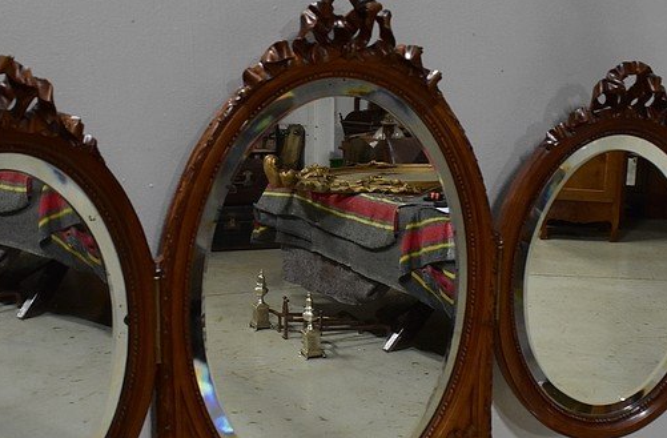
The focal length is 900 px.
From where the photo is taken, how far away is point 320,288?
1.26 m

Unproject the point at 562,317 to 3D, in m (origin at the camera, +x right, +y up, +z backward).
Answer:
(0.38, -0.16, -1.51)

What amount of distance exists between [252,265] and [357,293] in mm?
187

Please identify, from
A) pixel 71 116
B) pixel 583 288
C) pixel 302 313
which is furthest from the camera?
pixel 583 288

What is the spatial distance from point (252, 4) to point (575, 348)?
0.80 m

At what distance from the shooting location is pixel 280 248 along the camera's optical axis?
122cm

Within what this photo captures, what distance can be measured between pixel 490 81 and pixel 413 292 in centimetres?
35

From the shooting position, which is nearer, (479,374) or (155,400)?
(155,400)

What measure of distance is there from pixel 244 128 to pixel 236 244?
0.50ft

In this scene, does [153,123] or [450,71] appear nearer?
[153,123]

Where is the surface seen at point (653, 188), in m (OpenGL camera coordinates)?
(0.55, 0.05, -1.60)

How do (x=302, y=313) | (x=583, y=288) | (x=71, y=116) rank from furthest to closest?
(x=583, y=288) > (x=302, y=313) > (x=71, y=116)

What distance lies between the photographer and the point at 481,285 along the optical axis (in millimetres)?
1387

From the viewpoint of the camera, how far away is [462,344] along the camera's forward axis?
1.38 m

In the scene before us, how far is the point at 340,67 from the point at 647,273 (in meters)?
0.73

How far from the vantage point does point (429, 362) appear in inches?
53.5

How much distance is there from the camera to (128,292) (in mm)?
1105

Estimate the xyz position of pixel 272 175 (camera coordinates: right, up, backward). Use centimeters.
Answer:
(-8, 6, -121)

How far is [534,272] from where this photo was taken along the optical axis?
57.6 inches

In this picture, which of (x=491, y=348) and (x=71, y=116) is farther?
(x=491, y=348)

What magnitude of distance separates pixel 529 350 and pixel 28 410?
0.79 m

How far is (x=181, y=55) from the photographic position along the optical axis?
114 cm

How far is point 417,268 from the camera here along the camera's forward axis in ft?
4.45
